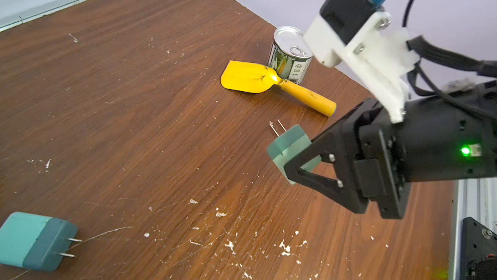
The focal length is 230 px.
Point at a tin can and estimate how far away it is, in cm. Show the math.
Location: (289, 58)
Edges: (281, 77), (299, 29)
Size in the image = sqrt((299 - 281)**2 + (77 - 29)**2) = 51 px
Real size ~ 8.6 cm
Depth = focal length * real size / size in the image = 230 * 8.6 / 51 = 38.8 cm
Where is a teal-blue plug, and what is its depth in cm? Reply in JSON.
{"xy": [32, 240], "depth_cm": 19.7}
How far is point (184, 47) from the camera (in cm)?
39.6
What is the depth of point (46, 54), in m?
0.315
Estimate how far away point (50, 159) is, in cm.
25.5
